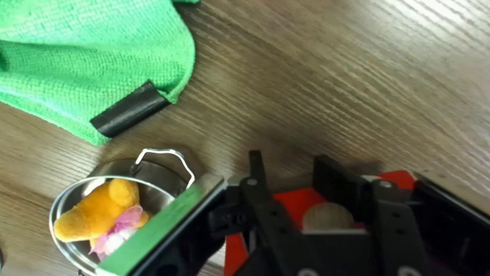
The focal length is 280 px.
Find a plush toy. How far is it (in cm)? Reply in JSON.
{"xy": [89, 220], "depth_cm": 17.9}
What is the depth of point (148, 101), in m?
0.169
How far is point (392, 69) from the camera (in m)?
0.167
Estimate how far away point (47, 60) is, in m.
0.167
